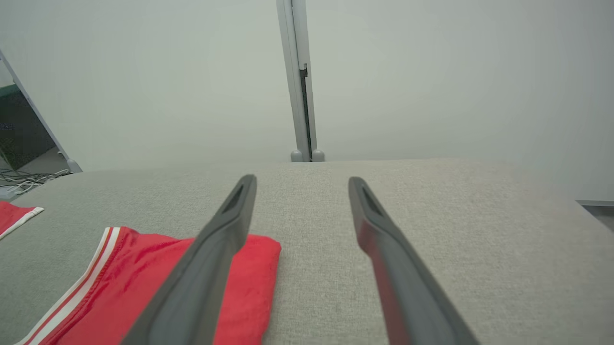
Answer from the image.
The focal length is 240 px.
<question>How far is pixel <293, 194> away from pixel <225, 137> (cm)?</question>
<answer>48.8 cm.</answer>
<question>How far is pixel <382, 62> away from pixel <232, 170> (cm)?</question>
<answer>45.0 cm.</answer>
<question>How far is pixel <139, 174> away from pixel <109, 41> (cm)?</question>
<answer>46.3 cm.</answer>
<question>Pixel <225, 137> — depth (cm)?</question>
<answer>76.0 cm.</answer>
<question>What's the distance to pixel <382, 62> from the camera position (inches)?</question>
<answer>22.9 in.</answer>
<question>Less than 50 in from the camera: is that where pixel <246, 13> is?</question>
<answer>Yes.</answer>
